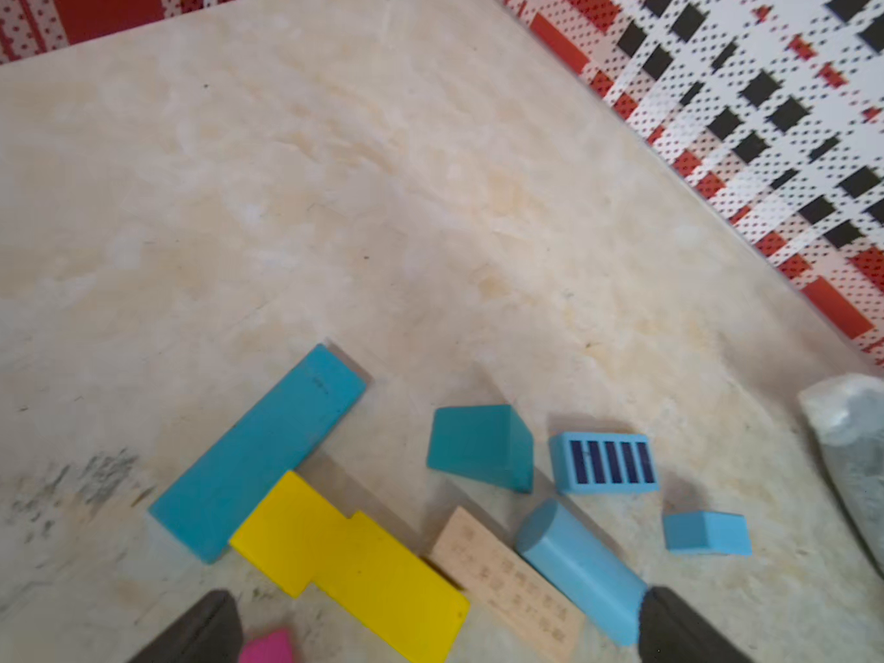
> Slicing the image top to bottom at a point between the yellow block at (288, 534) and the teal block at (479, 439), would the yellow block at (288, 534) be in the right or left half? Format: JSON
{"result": "left"}
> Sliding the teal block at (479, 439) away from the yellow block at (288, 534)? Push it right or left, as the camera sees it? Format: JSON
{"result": "right"}
